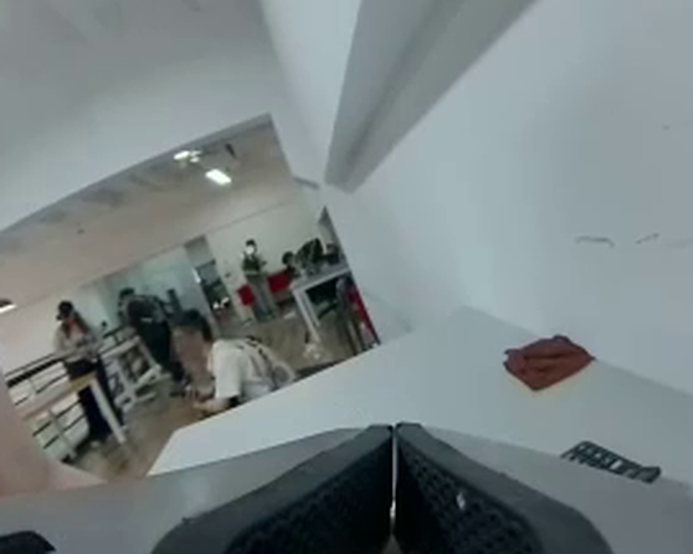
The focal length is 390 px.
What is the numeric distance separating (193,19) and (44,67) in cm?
105.5

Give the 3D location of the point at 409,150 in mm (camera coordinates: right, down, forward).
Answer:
(167, -342, 994)

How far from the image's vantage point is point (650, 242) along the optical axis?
36.8 cm

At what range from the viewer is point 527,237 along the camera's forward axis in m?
0.629

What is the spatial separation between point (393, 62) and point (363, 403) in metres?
0.730

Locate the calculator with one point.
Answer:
(612, 465)

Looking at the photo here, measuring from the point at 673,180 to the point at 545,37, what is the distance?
22.6cm

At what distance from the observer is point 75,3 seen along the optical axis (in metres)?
1.698

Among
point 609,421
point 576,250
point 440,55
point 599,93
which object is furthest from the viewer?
point 440,55

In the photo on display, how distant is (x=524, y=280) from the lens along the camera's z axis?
27.67 inches

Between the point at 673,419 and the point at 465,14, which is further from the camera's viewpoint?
the point at 465,14

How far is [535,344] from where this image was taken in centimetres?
66.4

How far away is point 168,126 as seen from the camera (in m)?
2.185

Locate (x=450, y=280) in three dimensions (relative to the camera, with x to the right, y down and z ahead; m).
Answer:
(0.310, 0.014, 1.134)

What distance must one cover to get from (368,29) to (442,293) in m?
0.896

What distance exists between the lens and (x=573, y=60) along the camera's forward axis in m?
0.353

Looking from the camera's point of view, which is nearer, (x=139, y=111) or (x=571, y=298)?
(x=571, y=298)

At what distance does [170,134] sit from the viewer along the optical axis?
2.193 m
